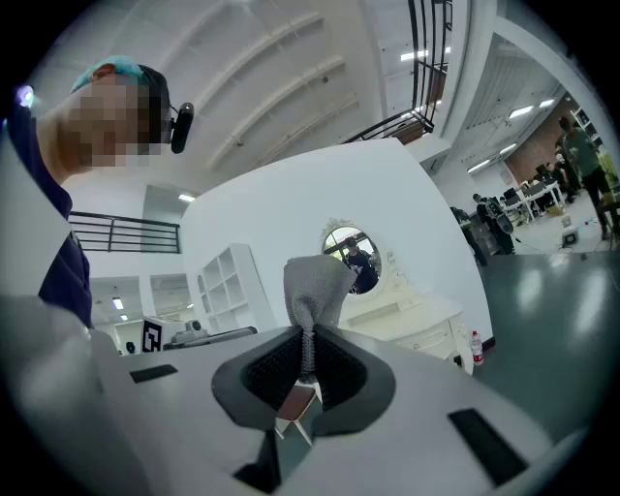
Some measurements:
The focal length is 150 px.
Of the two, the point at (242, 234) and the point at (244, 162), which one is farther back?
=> The point at (244, 162) sits farther back.
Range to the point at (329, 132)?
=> The depth is 12.2 ft.
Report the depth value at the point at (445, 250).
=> Close to 2.7 ft.
